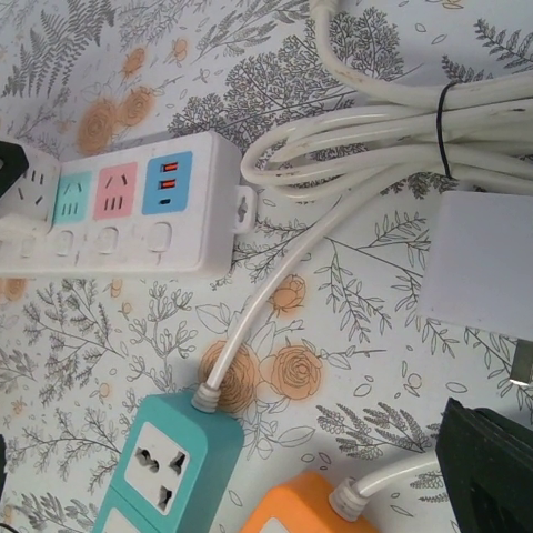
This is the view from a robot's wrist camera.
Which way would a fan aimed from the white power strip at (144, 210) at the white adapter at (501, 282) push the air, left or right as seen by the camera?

Right

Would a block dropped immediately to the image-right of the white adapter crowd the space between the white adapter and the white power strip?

No

